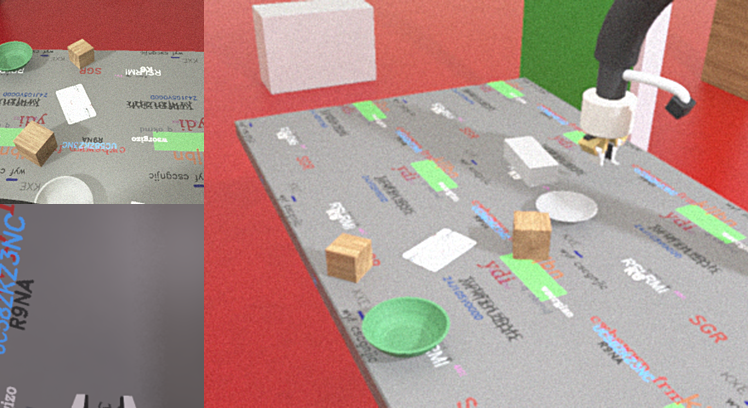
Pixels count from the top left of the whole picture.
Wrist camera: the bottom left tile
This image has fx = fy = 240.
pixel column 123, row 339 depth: 16.2 centimeters
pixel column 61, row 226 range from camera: 13.8 centimeters
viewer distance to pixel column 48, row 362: 16.9 centimeters
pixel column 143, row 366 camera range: 16.9 centimeters
